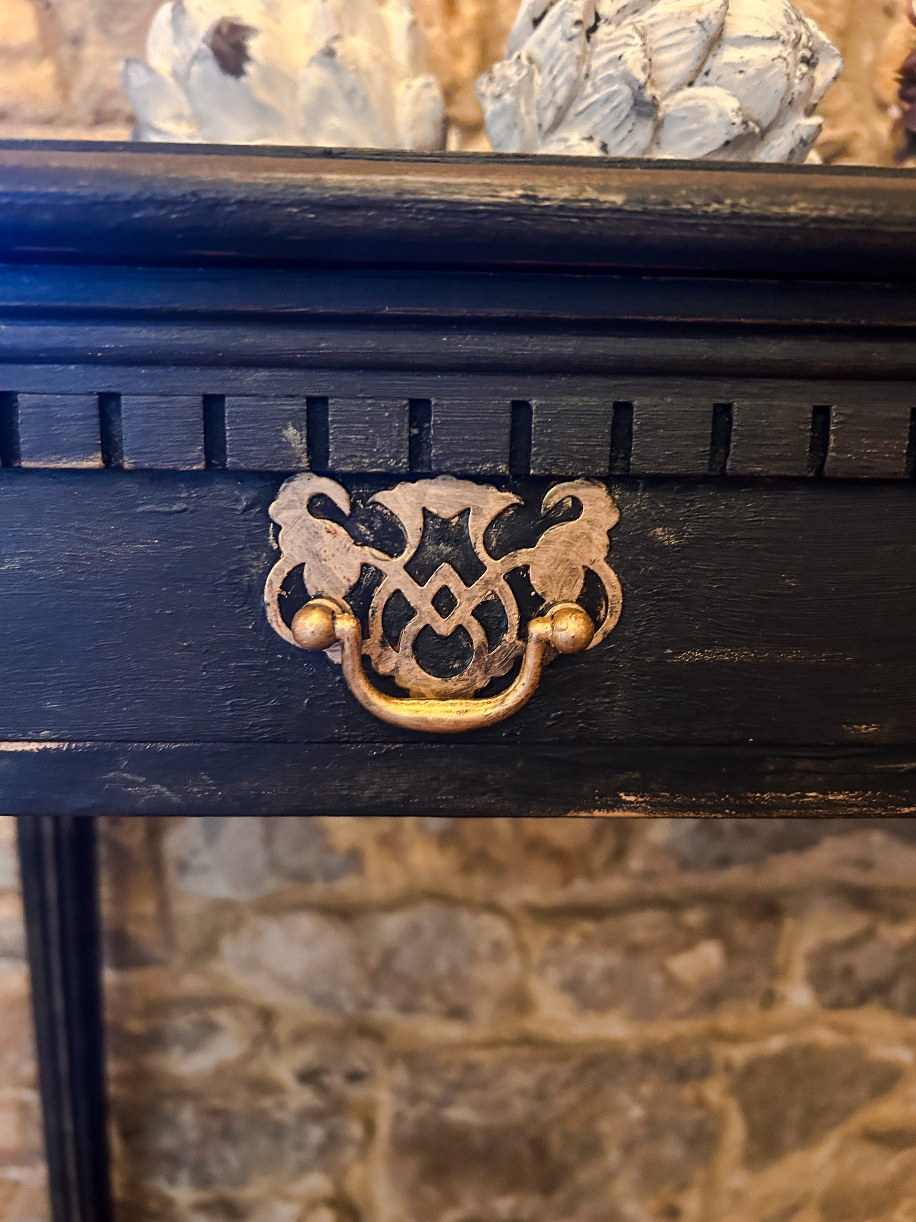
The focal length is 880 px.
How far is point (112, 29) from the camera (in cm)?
51.6
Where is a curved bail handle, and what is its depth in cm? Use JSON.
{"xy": [430, 711], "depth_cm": 27.0}
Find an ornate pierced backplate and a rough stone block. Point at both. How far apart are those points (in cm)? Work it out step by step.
Ornate pierced backplate: pixel (440, 576), depth ≈ 26.8 cm
Rough stone block: pixel (382, 963), depth ≈ 58.2 cm
Offset in the image plane ≈ 24.6 cm
Depth offset = 58.2 - 26.8 = 31.4 cm
Total distance = sqrt(offset in the image plane^2 + depth offset^2) = sqrt(24.6^2 + 31.4^2) = 39.9 cm
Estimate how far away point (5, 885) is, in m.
0.569
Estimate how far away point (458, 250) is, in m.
0.236
